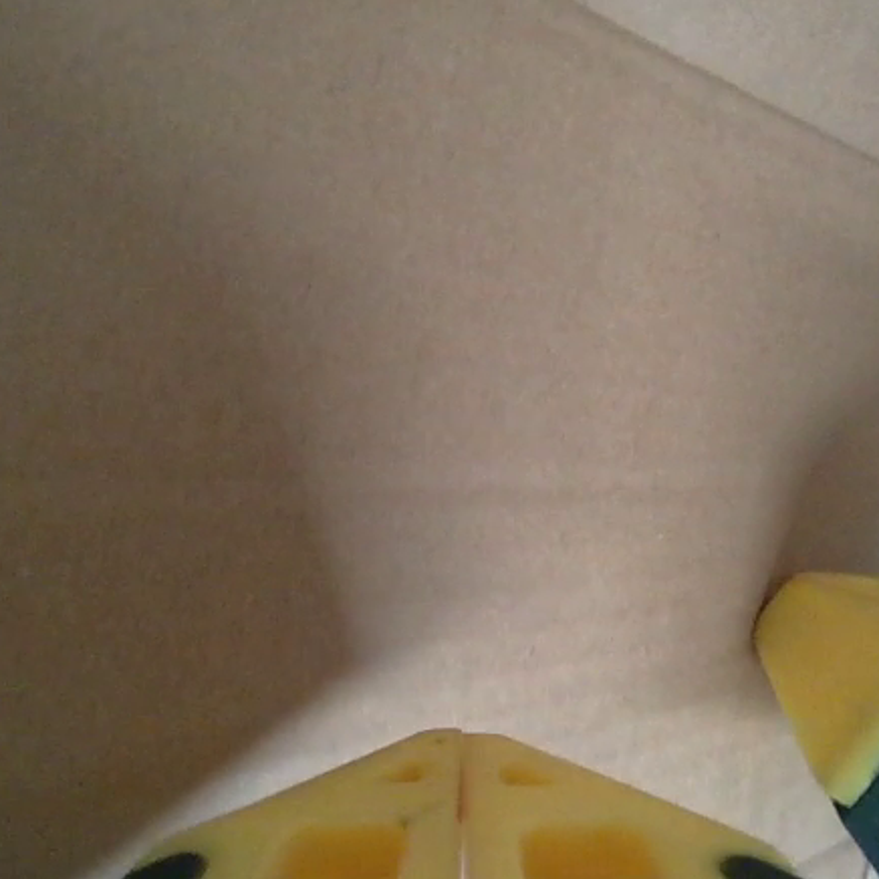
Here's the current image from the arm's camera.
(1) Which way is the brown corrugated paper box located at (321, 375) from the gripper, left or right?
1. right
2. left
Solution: 2. left
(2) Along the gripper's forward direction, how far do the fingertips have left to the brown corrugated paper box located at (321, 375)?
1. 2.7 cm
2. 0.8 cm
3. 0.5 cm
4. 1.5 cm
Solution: 1. 2.7 cm
